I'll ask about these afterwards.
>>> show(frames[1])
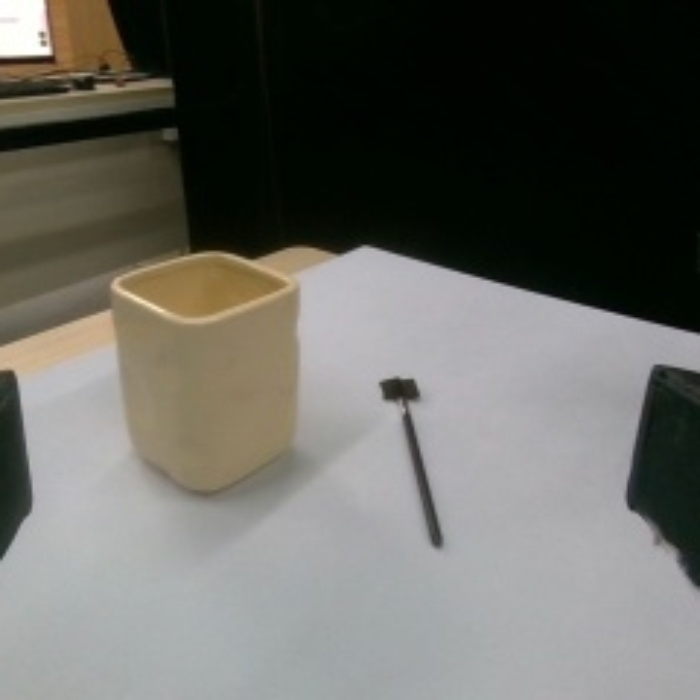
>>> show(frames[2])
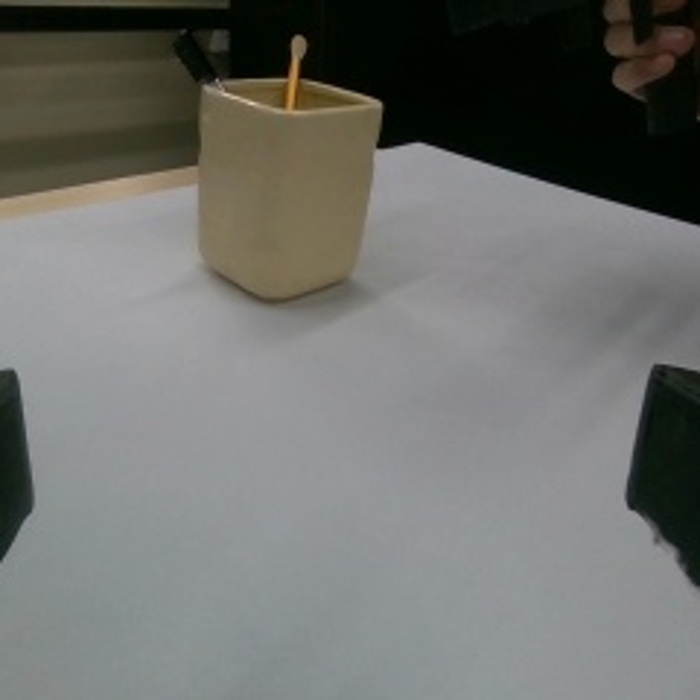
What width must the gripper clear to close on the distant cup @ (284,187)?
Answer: roughly 3.9 inches
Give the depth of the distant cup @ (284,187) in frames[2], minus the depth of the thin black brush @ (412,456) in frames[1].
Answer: -2.1 inches
